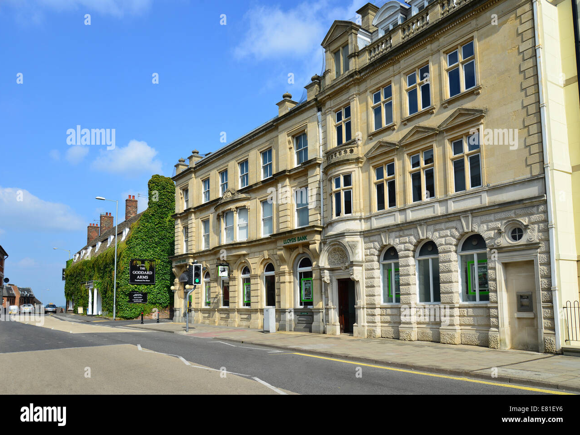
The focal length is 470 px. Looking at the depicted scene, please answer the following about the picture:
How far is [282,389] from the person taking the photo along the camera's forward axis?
8.91 meters

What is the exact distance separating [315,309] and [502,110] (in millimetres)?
12391

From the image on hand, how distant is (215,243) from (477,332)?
20064 mm

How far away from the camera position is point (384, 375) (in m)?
10.9

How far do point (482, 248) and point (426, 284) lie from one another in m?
2.90

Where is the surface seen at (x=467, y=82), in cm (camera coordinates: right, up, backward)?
(645, 491, -1724)

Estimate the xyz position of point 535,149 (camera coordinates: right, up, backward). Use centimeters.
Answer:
(761, 209, -1466)

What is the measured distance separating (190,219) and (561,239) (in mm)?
26357

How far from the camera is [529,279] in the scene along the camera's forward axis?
14772mm

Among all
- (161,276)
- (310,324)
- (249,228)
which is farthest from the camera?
(161,276)

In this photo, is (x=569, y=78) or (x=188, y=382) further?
(x=569, y=78)

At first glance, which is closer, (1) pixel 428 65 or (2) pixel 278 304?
(1) pixel 428 65

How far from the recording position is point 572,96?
15173 mm

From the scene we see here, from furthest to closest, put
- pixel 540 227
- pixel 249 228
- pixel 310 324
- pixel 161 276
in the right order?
pixel 161 276, pixel 249 228, pixel 310 324, pixel 540 227

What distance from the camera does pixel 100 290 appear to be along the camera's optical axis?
49.4 metres

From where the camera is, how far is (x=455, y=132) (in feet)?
56.4

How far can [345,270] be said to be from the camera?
2127 centimetres

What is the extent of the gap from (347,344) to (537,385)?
8.65m

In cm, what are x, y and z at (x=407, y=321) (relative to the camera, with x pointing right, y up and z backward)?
(459, -406, -1844)

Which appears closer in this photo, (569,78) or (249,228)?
(569,78)

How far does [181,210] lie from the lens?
3772 cm

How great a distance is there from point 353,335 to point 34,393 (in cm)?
1430

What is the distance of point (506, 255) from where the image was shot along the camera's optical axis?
597 inches
